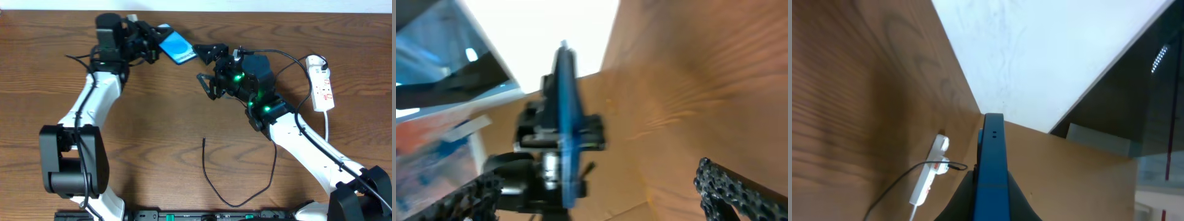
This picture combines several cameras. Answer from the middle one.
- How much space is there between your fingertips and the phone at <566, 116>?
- 0.103 meters
